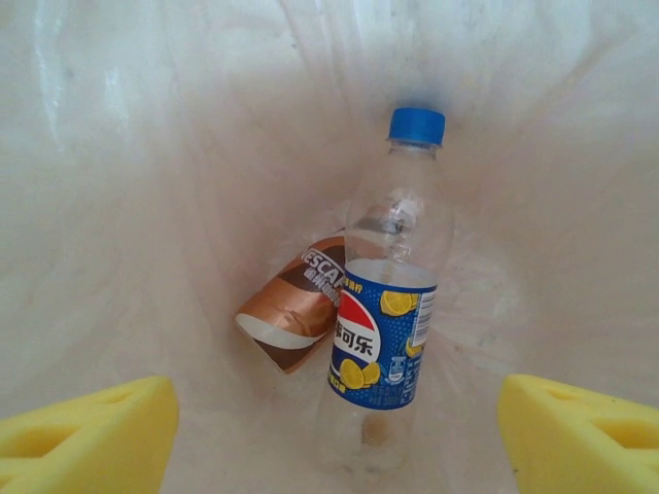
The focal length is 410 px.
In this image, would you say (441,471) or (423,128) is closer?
(423,128)

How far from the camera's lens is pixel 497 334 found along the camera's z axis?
30.4 centimetres

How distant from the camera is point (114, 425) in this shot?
0.237 feet

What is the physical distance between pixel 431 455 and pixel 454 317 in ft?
0.336

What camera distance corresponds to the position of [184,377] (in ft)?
1.077

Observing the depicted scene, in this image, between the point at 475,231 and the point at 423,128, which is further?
the point at 475,231

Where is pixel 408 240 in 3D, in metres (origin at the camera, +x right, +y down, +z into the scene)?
(0.044, -0.003, 0.230)

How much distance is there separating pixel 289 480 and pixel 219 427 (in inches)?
2.65

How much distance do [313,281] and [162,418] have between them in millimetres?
179

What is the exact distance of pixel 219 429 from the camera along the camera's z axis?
0.317 metres

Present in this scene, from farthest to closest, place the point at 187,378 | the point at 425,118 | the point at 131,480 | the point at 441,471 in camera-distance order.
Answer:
1. the point at 187,378
2. the point at 441,471
3. the point at 425,118
4. the point at 131,480

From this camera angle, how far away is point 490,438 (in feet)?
0.965

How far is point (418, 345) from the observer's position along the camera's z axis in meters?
0.242

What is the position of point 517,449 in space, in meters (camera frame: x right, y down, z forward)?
(0.041, 0.044, 0.088)

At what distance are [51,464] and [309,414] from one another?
10.64 inches

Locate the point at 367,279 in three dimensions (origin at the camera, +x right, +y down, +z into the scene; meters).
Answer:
(0.021, 0.019, 0.230)

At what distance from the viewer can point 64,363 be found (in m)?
0.342

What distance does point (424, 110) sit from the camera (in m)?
0.218

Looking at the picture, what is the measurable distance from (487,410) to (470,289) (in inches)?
3.52

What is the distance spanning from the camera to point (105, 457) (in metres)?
0.070

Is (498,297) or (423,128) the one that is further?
(498,297)

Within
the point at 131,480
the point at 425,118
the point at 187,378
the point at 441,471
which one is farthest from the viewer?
the point at 187,378
